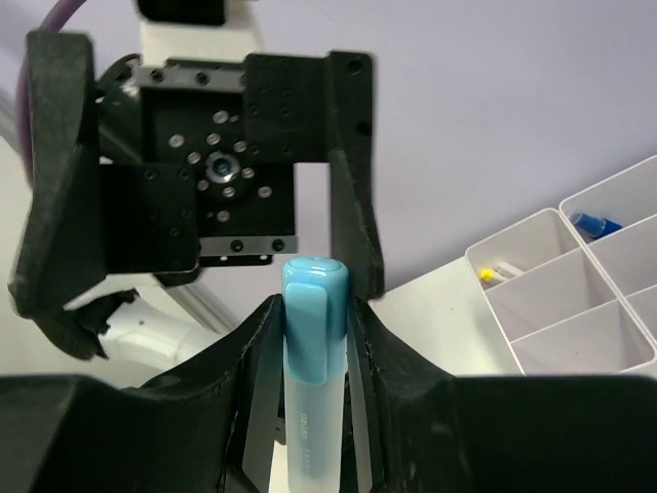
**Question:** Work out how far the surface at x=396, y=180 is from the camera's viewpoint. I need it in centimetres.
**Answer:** Relative to the camera, the surface at x=396, y=180 sits at a depth of 61.1 centimetres.

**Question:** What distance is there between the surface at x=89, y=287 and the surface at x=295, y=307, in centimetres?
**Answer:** Between the surface at x=89, y=287 and the surface at x=295, y=307, the distance is 7.5 centimetres.

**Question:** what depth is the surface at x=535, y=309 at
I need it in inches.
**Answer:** The distance between the lens and the surface at x=535, y=309 is 15.4 inches.

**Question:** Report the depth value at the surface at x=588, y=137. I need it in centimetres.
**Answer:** The camera sees the surface at x=588, y=137 at a depth of 54.7 centimetres.

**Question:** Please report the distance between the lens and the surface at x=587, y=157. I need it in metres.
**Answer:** The distance between the lens and the surface at x=587, y=157 is 0.562 metres.

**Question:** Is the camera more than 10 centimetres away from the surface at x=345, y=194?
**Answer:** Yes

